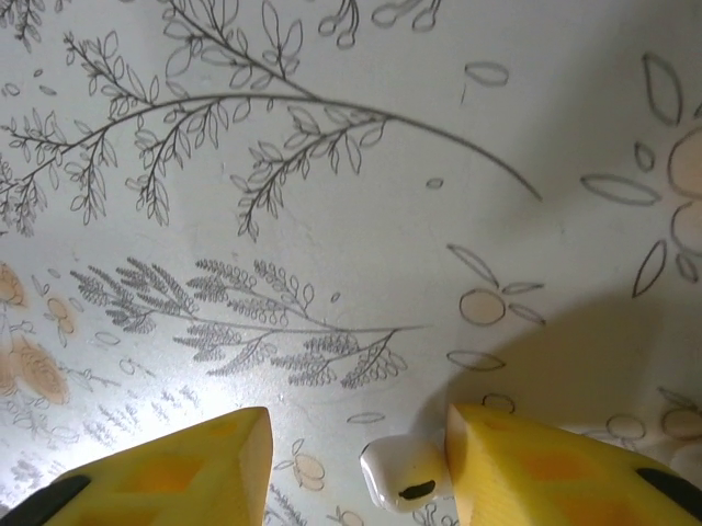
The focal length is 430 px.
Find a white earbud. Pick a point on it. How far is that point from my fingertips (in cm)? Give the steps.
Where the fingertips would meet: pixel (359, 425), depth ~ 9.3 cm
White earbud: pixel (404, 477), depth ~ 9.1 cm
Ahead = object depth - fingertip depth = 9.1 - 9.3 = -0.2 cm
Right of the fingertips ~ 0.9 cm
Down from the fingertips ~ 1.0 cm
Total distance = sqrt(ahead**2 + right**2 + down**2) = sqrt((-0.2)**2 + 0.9**2 + 1.0**2) = 1.4 cm
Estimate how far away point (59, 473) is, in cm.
19.7
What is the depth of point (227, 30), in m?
0.083
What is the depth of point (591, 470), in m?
0.065
